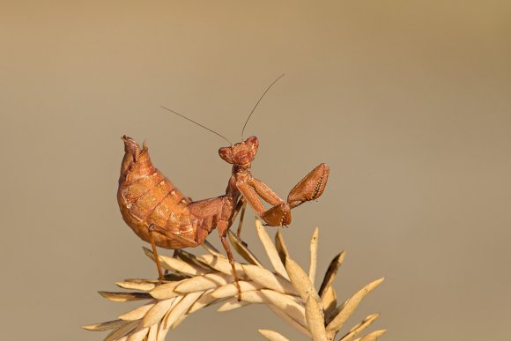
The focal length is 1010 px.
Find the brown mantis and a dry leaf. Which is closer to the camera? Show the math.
Brown mantis: pixel (205, 214), depth ≈ 11.7 cm
Dry leaf: pixel (351, 306), depth ≈ 9.3 cm
Depths: 9.3 < 11.7
Closer to the camera: dry leaf
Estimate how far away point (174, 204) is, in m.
0.117
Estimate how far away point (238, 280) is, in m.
0.098
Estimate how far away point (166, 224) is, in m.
0.116
